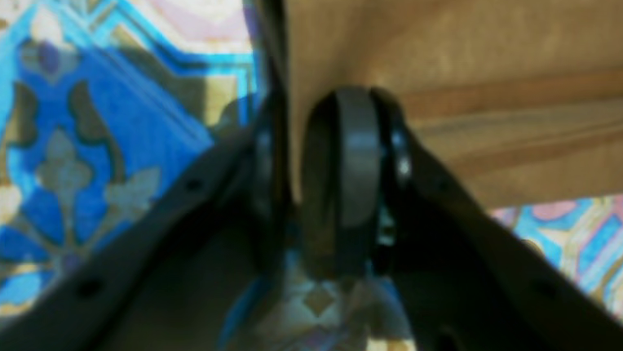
i need the depth for point [610, 330]
Report lengths in m. Leave out the unit.
0.057
How far would I have to move to get from point [227, 49] to point [40, 98] in a straight line in m? Leave out the unit.
0.046
Is point [59, 127] or is point [289, 335] the farther one from the camera?
point [289, 335]
depth from camera for point [40, 98]
Report lengths in m. Leave out the unit.
0.106
Compute the depth of point [227, 49] in camera coordinates. Report lengths in m. Leave out the unit.
0.110
Measure how far point [610, 330] and point [289, 335] are from each other. Report lengths in m. Leave out the unit.
0.098
From this vantage point, how far off is point [12, 147] in m? Leave out the unit.
0.108
